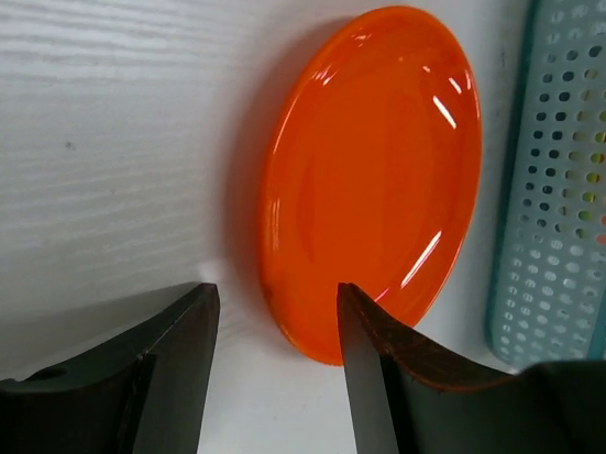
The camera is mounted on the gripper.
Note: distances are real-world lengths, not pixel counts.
Next, the distance between the point at (296, 26) and the point at (458, 302). Reply in plain English. -> Straight-line distance, the point at (296, 26) to the point at (458, 302): 21.5 cm.
Which one is farther, camera-wise: the point at (458, 302) or the point at (151, 250)? Reply in plain English. -> Between the point at (458, 302) and the point at (151, 250), the one lying at greater depth is the point at (458, 302).
Which object lies further away from the lens, the point at (266, 269) or the point at (154, 434)? Reply in plain English. -> Of the point at (266, 269) and the point at (154, 434), the one with the larger depth is the point at (266, 269).
Distance from the point at (374, 58) to the point at (285, 378)? Reply in plain English. -> The segment joining the point at (285, 378) and the point at (374, 58) has a length of 13.6 cm.
Tell me how far into the scene the point at (285, 378) sits, measured from the camera. Reply in plain English. -> The point at (285, 378) lies at roughly 18.4 cm from the camera.
What's the camera's distance to the point at (296, 26)? Reply in plain English. -> Measured from the camera, the point at (296, 26) is 14.5 cm away.
Estimate how far the point at (151, 250) lies from the point at (154, 434) in the physical scene. Reply in plain English. -> The distance of the point at (154, 434) from the point at (151, 250) is about 5.9 cm.
If I'm looking through this camera, how far away is the point at (374, 58)? Reply in plain English. -> From the lens, the point at (374, 58) is about 16.6 cm away.
